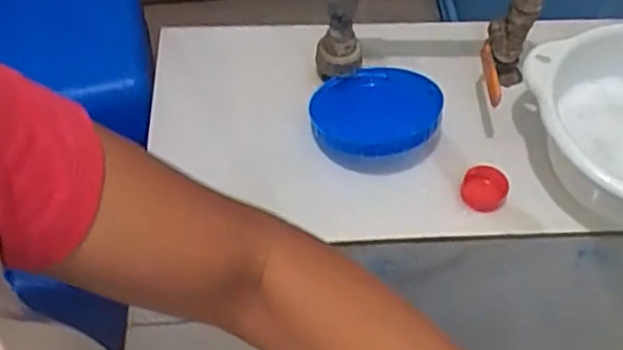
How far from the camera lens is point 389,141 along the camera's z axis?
0.563 metres

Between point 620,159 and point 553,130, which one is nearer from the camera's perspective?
point 553,130

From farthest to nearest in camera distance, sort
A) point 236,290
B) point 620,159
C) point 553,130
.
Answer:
1. point 620,159
2. point 553,130
3. point 236,290

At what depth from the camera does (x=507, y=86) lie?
2.175 ft

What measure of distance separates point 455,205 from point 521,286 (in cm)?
11.2

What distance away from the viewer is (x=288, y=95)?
0.647 metres

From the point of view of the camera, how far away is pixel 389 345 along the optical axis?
34.6 cm

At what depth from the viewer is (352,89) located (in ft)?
2.097

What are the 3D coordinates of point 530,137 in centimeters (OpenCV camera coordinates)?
(21.3, -3.7, 63.7)

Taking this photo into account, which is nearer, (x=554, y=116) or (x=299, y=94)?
(x=554, y=116)

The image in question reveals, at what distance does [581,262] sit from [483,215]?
0.106 metres

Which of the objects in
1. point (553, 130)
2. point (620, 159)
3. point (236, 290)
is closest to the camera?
point (236, 290)

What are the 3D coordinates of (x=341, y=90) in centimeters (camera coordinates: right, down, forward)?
(2.9, -8.2, 63.8)

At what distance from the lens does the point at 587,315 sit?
2.098ft

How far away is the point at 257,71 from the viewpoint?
66.7 centimetres

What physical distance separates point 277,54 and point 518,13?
237mm

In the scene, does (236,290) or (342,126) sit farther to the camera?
(342,126)

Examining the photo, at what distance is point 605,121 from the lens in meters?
0.613

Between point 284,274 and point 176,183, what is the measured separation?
7.3cm

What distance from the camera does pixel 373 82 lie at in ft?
2.111

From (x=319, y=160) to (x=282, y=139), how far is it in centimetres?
4.2

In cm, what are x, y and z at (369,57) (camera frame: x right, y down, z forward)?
(6.0, -12.2, 68.7)

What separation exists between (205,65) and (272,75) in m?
0.070
